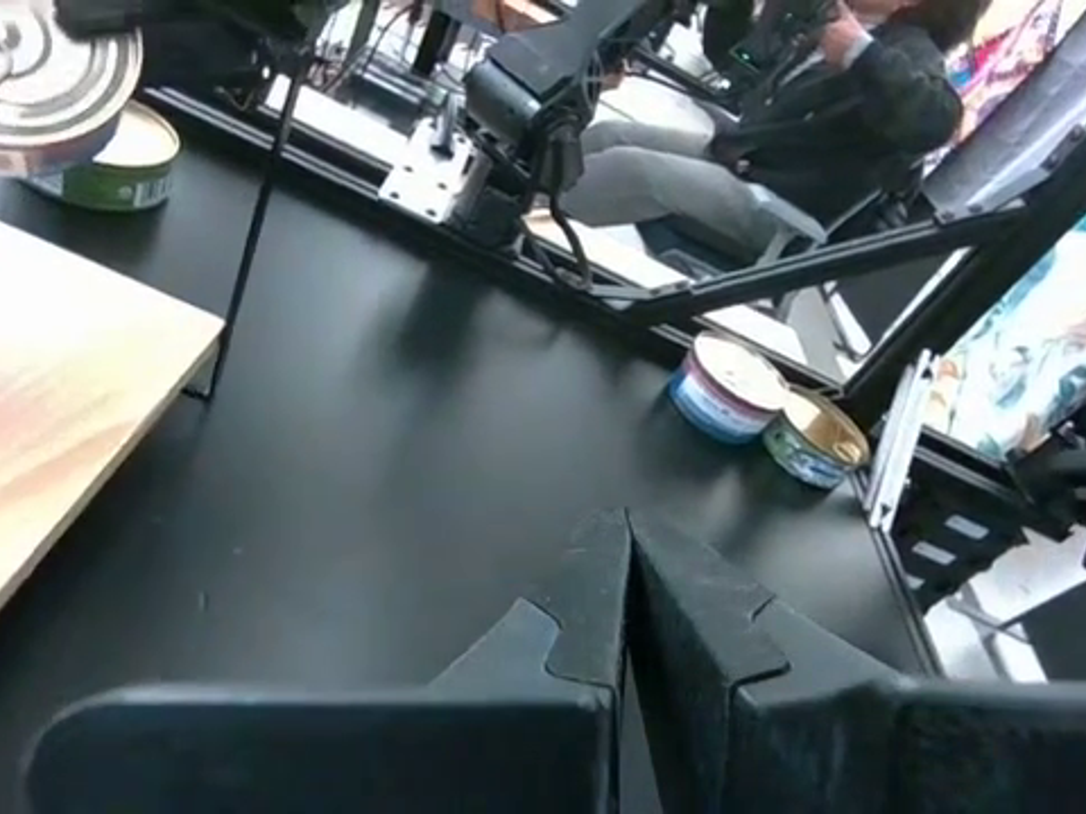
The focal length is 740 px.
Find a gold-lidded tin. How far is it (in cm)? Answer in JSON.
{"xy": [123, 182], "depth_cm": 41.6}
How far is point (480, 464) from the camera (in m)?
0.417
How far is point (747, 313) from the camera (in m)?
0.747
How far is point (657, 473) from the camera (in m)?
0.490
